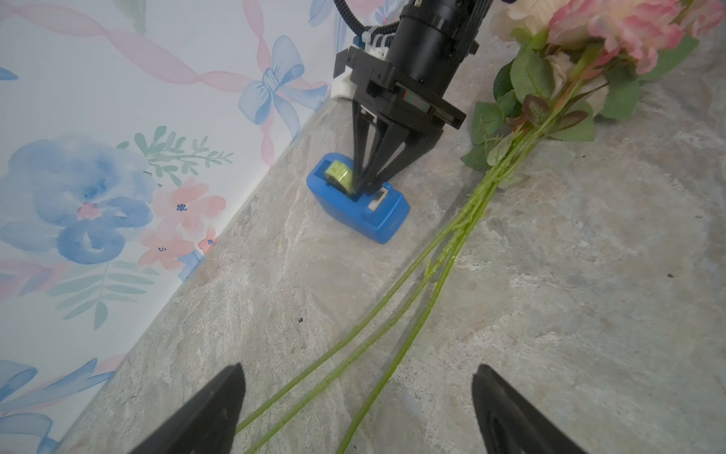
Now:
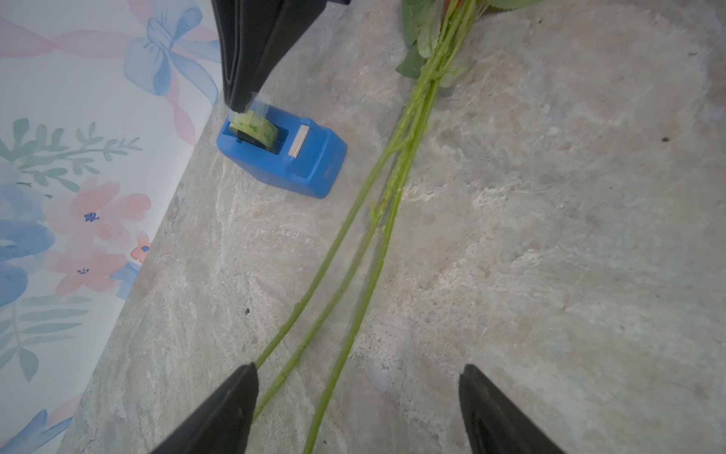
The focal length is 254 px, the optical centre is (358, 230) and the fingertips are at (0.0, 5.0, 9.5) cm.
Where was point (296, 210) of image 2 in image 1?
[357, 248]
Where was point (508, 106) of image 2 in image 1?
[549, 214]
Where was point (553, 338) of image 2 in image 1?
[561, 406]
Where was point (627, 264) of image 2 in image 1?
[629, 364]
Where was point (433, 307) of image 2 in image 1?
[465, 357]
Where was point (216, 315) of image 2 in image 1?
[271, 316]
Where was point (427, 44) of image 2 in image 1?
[494, 157]
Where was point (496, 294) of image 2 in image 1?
[520, 360]
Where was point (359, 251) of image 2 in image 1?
[409, 296]
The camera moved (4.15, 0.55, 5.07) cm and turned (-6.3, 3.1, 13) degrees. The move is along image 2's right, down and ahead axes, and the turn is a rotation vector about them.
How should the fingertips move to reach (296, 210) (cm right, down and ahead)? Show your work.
Match in image 1: (357, 248)
Lens distortion: small
Corrected for the turn = (357, 248) rotated by (6.3, -3.1, -13) degrees = (344, 222)
Shift in x = 344 - 296 = 48 px
Pixels from centre = 344 - 358 = -14 px
Depth = (focal length * move right - pixels from centre * move ahead) / shift = (254 * 4.15 - (-14) * 5.07) / 48 = (1054.1 - (-70.98)) / 48 = 1125.08 / 48 = 23.4 cm
Right of the camera = (x - centre x) * depth / focal length = (296 - 358) * 23.4 / 254 = -5.7 cm
Down from the camera = (y - centre y) * depth / focal length = (210 - 230) * 23.4 / 254 = -1.8 cm
Offset = (right, down, depth) - fingertips = (-5.7, -1.8, 23.4) - (0.0, 5.0, 9.5) = (-5.7, -6.8, 13.9) cm
If I closed now, would that point be between the fingertips? no
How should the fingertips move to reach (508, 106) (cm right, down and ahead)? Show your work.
Match in image 1: (549, 214)
Lens distortion: small, but non-square pixels can throw off triangulation
Estimated depth: about 16.8 cm
Right of the camera: about 9.9 cm
Down from the camera: about -7.7 cm
Offset = (right, down, depth) - fingertips = (9.9, -7.7, 16.8) - (0.0, 5.0, 9.5) = (9.9, -12.7, 7.3) cm
If I closed now, would that point be between the fingertips? no
